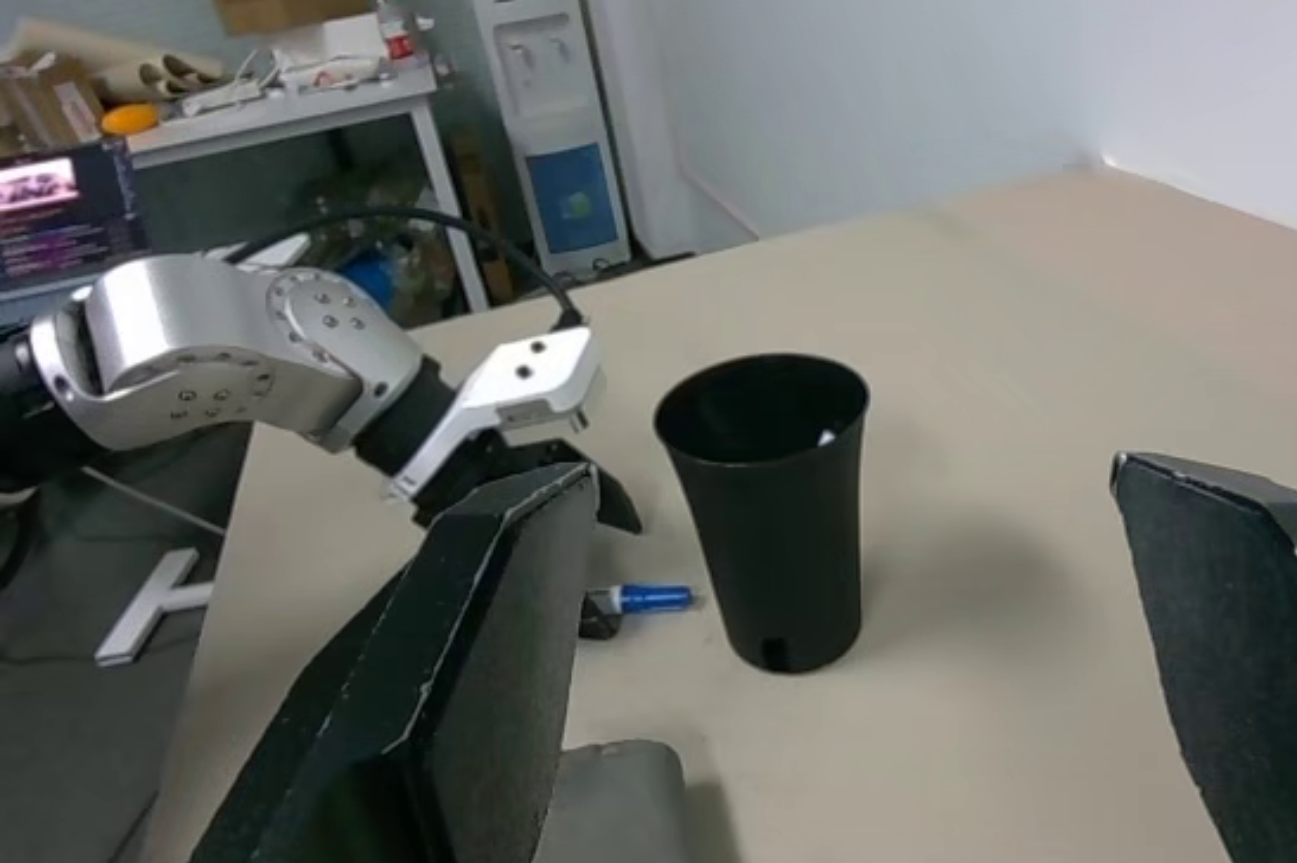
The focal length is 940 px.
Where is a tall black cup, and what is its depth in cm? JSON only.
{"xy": [762, 432], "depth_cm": 38.0}
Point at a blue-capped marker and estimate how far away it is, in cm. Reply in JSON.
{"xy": [624, 598], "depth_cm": 41.3}
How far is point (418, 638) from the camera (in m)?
0.065
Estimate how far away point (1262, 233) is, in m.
0.678
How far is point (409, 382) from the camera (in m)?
0.398
